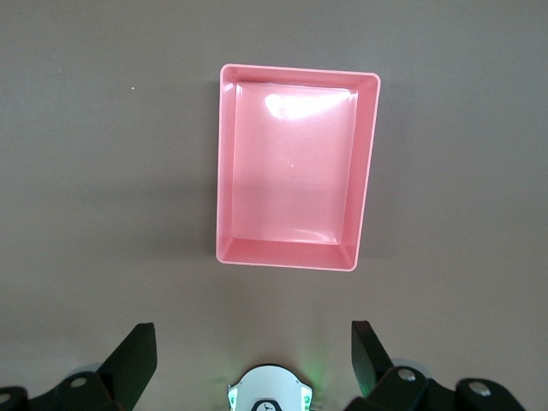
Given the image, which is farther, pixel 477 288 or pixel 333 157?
pixel 477 288

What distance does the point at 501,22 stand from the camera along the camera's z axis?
556 millimetres

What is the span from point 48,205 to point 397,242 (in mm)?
700

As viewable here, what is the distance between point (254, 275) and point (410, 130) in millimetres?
410

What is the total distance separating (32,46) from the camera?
58.2cm

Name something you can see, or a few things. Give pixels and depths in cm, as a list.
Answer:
- pink bin (295, 167): 62.5 cm

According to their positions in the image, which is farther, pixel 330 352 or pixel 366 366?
pixel 330 352

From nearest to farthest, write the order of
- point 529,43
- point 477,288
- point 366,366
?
point 366,366 → point 529,43 → point 477,288

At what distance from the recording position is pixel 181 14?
0.565 metres

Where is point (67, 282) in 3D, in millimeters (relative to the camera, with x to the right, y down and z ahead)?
(-442, 162, 696)

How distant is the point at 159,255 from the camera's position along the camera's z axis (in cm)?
67.6

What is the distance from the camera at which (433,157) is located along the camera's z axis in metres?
0.615

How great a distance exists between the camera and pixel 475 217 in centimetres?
64.2

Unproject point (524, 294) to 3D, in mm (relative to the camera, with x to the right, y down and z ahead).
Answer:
(515, 181, 679)

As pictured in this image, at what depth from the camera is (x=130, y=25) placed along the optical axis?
1.870 ft

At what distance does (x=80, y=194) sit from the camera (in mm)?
647

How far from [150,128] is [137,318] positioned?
0.406 meters

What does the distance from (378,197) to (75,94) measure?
23.38 inches
